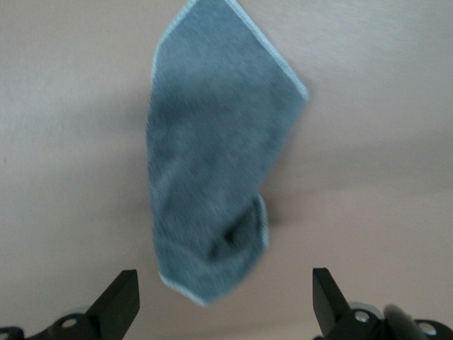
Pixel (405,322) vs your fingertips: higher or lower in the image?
lower
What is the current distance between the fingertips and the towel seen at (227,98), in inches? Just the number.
5.2
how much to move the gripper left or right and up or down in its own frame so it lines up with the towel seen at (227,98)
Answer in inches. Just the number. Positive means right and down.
[-0.1, -4.0]
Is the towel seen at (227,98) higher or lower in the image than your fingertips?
higher
